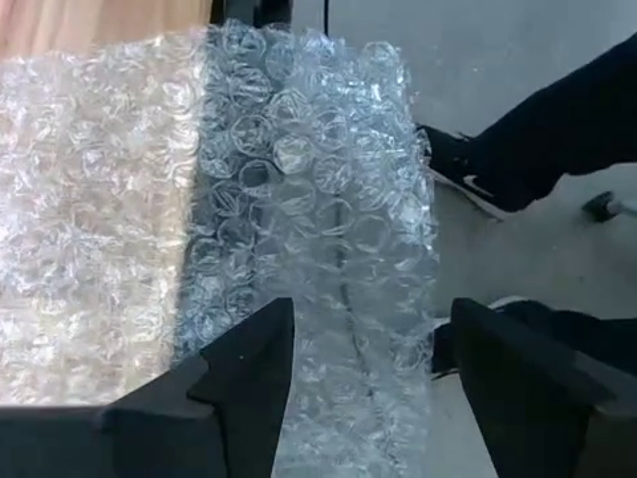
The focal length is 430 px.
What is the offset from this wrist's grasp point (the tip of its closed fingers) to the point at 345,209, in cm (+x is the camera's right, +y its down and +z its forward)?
(-0.6, -3.0, 3.1)

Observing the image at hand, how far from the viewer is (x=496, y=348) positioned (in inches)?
3.15

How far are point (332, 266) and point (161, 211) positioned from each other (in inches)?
2.32

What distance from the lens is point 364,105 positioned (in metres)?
0.146

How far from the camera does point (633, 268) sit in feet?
2.409

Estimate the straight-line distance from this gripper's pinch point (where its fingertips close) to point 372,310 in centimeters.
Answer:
3.2

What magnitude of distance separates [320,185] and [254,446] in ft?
0.286

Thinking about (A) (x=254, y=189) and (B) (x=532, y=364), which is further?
(A) (x=254, y=189)

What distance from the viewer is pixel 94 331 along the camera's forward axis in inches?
5.33

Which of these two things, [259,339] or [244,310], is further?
[244,310]

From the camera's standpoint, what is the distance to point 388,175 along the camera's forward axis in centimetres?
14.2

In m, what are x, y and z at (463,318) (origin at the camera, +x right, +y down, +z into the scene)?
(0.033, 0.018, 0.097)

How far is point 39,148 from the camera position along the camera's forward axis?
0.472 ft

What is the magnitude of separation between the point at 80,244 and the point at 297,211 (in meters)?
0.070

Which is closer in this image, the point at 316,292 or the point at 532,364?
the point at 532,364

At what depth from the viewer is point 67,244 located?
139 millimetres

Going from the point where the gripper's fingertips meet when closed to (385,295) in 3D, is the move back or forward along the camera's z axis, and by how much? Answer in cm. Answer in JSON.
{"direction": "forward", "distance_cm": 3.2}

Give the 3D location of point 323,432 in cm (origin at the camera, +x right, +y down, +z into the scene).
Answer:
(0.2, 6.1, 13.5)

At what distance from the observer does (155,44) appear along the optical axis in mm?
150

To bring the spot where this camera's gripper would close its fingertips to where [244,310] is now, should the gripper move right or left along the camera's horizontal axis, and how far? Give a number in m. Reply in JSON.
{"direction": "left", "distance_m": 0.039}

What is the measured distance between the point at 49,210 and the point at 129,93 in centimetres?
4.6

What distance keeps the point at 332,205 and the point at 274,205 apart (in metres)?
0.019

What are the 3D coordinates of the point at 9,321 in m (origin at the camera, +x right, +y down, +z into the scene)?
(-0.093, 0.025, 0.133)

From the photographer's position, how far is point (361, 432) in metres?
0.137
